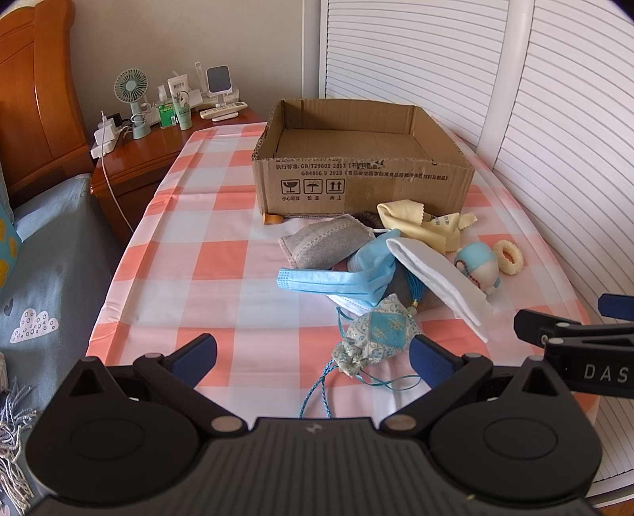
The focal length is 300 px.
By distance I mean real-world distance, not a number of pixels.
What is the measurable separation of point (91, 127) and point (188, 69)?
39.7cm

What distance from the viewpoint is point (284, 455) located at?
0.163 ft

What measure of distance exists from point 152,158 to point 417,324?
2.176 feet

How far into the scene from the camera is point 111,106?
72.1cm

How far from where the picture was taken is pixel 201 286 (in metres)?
0.286

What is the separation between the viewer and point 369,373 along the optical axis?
22.0cm

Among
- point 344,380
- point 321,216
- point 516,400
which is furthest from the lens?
point 321,216

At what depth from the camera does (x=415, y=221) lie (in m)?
0.312

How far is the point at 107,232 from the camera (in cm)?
63.0

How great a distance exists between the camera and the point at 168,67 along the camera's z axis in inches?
29.30

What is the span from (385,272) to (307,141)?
31.5 centimetres

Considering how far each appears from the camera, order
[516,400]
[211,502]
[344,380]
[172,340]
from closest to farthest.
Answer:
[211,502] < [516,400] < [344,380] < [172,340]

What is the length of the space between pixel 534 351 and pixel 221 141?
1.898ft

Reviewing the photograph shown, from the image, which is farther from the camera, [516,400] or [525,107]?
[525,107]

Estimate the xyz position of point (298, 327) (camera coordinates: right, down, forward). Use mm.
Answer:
(-14, 53, 256)

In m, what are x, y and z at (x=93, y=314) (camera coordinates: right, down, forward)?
(-0.430, 0.093, 0.453)

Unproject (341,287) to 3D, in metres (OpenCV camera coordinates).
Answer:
(0.022, 0.017, 0.237)

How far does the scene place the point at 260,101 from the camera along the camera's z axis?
1.008 m

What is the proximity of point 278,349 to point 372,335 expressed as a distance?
0.079 meters

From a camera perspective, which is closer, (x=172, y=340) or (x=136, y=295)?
(x=172, y=340)

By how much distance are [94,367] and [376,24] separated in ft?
3.095

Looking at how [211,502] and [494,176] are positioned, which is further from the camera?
[494,176]

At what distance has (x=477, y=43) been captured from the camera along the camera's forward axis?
408 millimetres
